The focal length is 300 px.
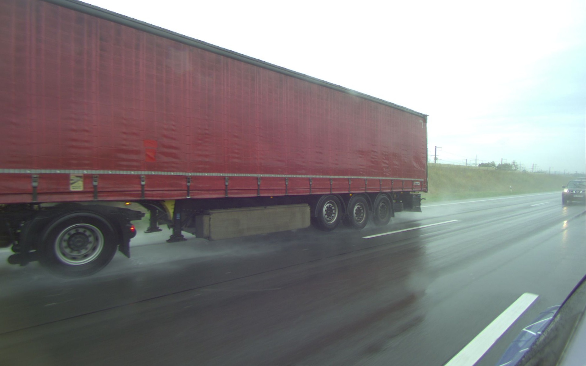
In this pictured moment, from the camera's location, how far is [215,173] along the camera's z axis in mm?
5857

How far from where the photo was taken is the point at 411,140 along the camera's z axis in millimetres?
10912

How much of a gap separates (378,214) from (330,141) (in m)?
3.19

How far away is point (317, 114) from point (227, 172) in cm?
297

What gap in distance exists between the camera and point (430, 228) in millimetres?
8817

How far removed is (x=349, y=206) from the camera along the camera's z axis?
28.4 ft

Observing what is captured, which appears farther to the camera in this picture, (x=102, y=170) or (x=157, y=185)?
(x=157, y=185)

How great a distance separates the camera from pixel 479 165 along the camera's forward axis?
6004 centimetres

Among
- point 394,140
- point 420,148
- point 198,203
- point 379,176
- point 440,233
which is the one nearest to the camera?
point 198,203

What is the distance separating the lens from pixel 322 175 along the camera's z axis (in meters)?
7.83

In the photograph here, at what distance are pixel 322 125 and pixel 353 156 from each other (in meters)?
1.46

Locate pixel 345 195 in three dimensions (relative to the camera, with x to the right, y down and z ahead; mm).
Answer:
(1642, 458, 8727)

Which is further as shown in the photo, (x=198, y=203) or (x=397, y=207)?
(x=397, y=207)

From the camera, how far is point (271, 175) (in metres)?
6.75

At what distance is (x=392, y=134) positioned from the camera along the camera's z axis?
398 inches

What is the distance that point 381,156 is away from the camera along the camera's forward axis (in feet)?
31.6

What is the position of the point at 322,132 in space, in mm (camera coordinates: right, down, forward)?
(870, -1192, 7909)

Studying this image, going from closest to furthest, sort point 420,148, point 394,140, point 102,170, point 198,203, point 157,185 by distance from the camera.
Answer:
point 102,170, point 157,185, point 198,203, point 394,140, point 420,148

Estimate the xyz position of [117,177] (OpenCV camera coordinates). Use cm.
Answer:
(-273, -3, 483)

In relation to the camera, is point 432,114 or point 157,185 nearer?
point 157,185

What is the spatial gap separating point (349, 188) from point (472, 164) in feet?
195

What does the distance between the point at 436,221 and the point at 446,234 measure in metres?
2.66

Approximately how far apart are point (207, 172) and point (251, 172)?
1.01 m
